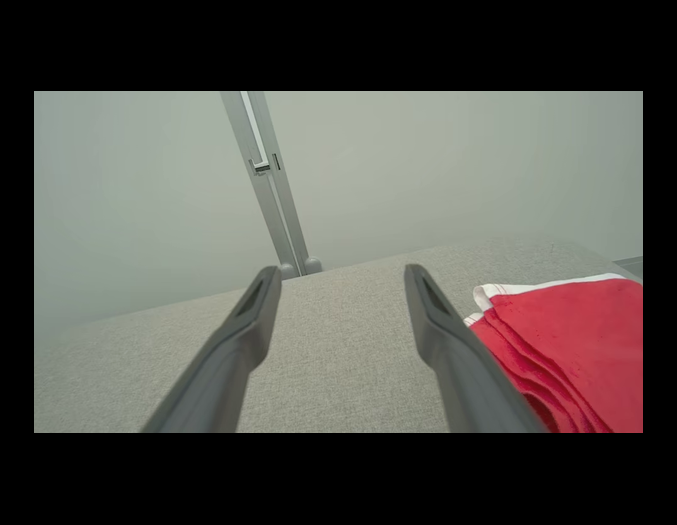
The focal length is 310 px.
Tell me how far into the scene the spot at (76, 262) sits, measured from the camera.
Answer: About 0.727 m.
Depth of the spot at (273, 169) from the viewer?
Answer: About 0.667 m.
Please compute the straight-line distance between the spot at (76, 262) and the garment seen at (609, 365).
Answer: About 0.966 m.
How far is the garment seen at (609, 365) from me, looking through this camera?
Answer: About 0.184 m.
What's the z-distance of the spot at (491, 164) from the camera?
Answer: About 0.700 m.
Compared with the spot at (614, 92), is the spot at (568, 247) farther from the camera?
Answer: No.
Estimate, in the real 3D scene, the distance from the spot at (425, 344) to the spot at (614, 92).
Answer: About 0.881 m.
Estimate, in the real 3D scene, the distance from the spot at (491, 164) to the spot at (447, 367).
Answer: About 0.744 m.
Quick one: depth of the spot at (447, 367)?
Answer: About 0.074 m.
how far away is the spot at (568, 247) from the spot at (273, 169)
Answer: About 0.547 m.
